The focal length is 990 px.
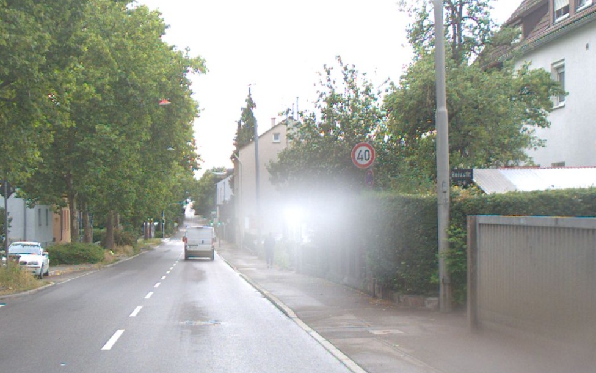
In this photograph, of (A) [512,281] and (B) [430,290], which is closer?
(A) [512,281]

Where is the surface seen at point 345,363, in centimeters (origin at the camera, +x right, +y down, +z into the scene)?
(61, 216, 1265)

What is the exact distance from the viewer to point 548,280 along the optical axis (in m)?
12.9

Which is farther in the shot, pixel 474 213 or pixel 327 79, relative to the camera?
pixel 327 79

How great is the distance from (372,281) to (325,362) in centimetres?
1292

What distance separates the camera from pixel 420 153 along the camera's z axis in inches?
1078

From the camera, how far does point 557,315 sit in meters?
12.6

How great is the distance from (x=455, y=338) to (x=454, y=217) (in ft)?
16.3

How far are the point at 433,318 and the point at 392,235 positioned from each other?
3.08 metres

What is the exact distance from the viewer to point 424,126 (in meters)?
27.6

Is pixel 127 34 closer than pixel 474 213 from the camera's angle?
No

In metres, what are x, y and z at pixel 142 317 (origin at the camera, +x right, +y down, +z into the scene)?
(-3.11, 2.49, 19.46)

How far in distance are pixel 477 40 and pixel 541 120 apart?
272cm

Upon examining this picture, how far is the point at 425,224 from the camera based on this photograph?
65.7 feet

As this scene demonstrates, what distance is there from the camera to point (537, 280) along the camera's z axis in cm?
1329

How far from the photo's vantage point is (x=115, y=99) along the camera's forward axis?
160 ft

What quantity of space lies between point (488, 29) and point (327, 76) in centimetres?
751

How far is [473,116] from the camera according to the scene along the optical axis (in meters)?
24.1

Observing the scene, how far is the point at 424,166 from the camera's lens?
27.0 metres

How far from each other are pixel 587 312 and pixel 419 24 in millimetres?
17128

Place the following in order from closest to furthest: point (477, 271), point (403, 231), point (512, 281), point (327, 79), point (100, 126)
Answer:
1. point (512, 281)
2. point (477, 271)
3. point (403, 231)
4. point (327, 79)
5. point (100, 126)

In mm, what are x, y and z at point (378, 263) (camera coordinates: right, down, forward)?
(1863, 1702, 22938)

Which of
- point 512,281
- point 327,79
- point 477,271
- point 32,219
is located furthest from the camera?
point 32,219
